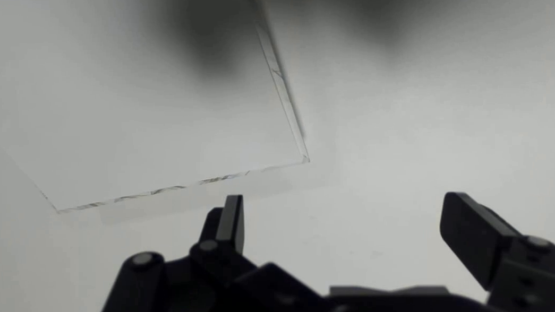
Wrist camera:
Question: Which of these is closer to the viewer: pixel (270, 201) or pixel (128, 87)?
Answer: pixel (128, 87)

Question: Do you think pixel (446, 253) or pixel (383, 2) is closer to the camera?
Answer: pixel (383, 2)

Question: Tell me the distance from the camera to pixel (48, 244). (in millimetres)
Answer: 381 millimetres

Question: Guess how far pixel (508, 135) is from the lens. (in millimetres)
Answer: 265 millimetres

Question: is pixel (64, 41) closer than 140 millimetres to the camera
Write 1 for yes and 0 for no.
Answer: 0

Question: Estimate the real-world distance between pixel (446, 253) and pixel (48, 244). (in millimetres)
Answer: 397 millimetres

